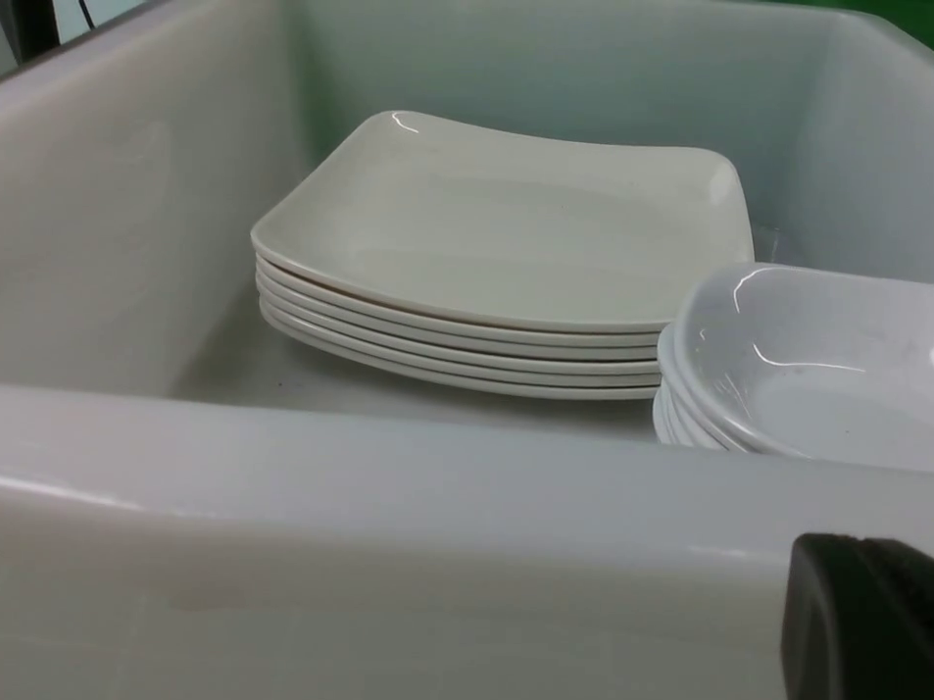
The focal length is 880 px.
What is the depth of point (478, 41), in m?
0.57
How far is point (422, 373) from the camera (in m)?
0.40
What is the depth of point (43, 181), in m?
0.31
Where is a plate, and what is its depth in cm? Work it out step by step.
Pixel: (470, 224)
Edges: (286, 198), (751, 257)
Size in the image = √((751 − 286)² + (257 − 198)²) = 469 px
Actual size ≈ 24.3 cm
Distance from the camera = focal length × actual size / size in the image = 880 × 24.3 / 469 = 45.6 cm
